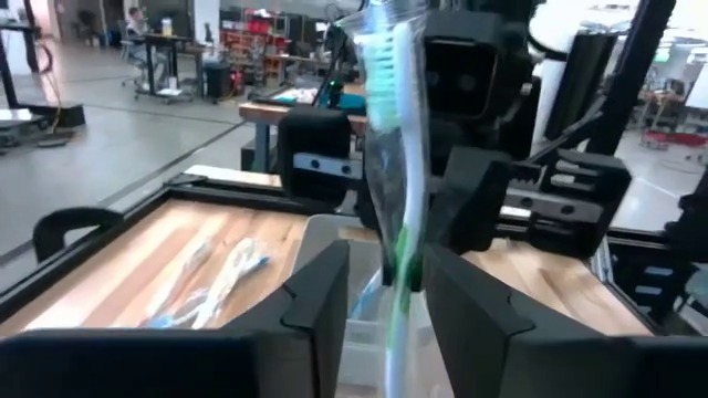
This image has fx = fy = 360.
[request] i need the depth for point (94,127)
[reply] 423.9 cm.
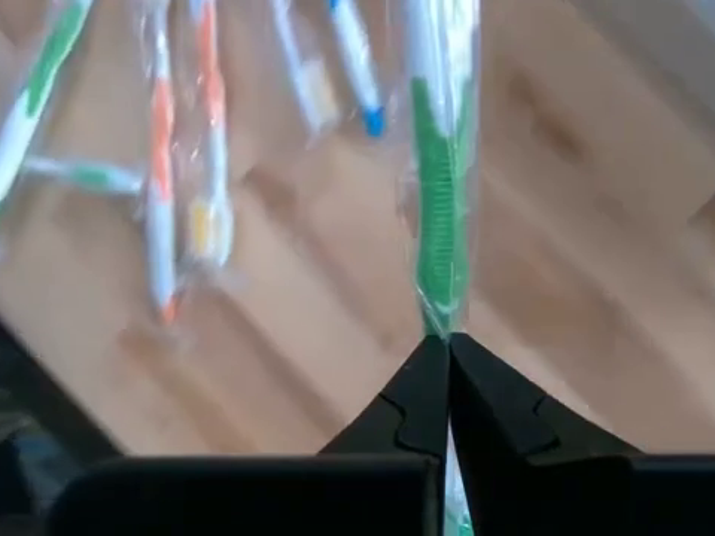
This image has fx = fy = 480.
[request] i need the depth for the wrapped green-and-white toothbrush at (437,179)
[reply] 10.9 cm.
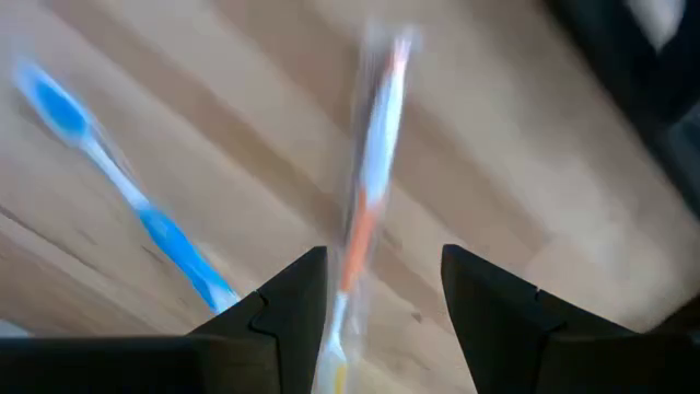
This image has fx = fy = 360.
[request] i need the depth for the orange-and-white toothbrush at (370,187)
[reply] 17.2 cm.
